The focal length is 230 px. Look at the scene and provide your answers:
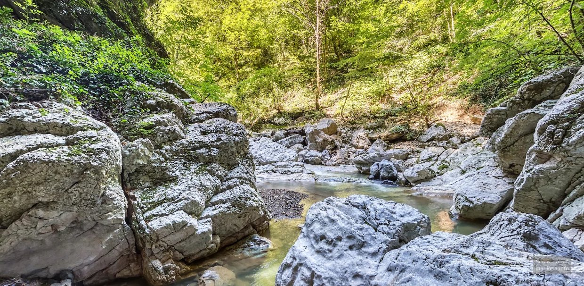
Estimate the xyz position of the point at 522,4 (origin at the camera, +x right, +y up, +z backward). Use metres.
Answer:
(5.25, 3.16, -5.15)

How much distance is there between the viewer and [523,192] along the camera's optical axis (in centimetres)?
443

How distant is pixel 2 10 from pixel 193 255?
6.36 meters

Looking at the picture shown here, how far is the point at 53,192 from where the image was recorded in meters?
3.24

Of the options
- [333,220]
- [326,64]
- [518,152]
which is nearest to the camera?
[333,220]

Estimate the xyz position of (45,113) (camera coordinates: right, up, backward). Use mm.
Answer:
(-4011, 472, -3688)

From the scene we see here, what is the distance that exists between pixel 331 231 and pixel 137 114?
193 inches

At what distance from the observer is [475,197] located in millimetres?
5668

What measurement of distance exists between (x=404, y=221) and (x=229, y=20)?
2584 cm

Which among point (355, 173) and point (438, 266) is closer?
point (438, 266)

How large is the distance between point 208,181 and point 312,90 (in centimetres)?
2029

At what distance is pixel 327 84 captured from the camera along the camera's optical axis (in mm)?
24312

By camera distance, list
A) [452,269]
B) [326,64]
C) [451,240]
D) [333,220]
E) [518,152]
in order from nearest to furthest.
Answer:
[452,269], [451,240], [333,220], [518,152], [326,64]

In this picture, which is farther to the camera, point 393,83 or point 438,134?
point 393,83

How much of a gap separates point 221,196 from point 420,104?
657 inches

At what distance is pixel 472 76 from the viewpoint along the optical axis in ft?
50.3

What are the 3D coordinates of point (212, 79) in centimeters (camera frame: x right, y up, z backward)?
(-352, 279, -997)

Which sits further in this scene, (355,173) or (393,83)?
(393,83)

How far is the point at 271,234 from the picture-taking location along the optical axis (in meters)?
5.71

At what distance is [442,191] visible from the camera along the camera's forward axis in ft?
26.5

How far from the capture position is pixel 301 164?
1357 cm

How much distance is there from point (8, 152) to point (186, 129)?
9.52 ft

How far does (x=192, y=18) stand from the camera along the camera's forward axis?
1002cm
